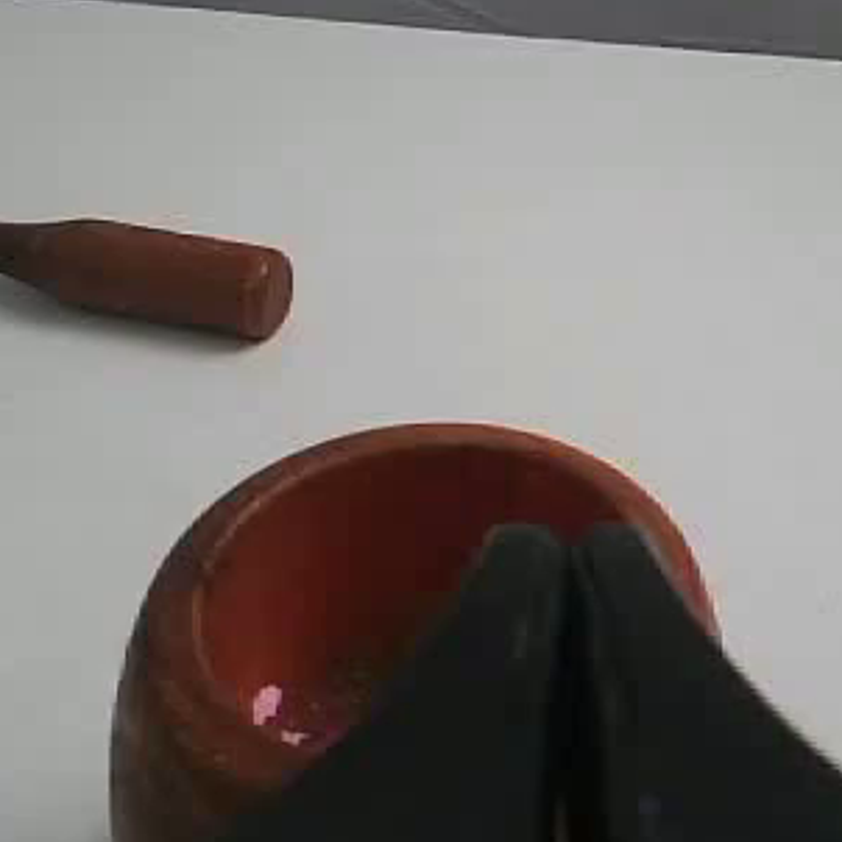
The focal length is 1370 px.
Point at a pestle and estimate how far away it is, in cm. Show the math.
Pixel: (85, 266)
Edge pixels: (71, 308), (87, 218)
Size in the image = sqrt((87 - 71)**2 + (308 - 218)**2) = 91 px
Real size ~ 3.1 cm
Distance = focal length * real size / size in the image = 1370 * 3.1 / 91 = 46.7 cm
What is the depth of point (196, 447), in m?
0.413
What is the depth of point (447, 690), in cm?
8.6
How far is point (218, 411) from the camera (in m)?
0.427
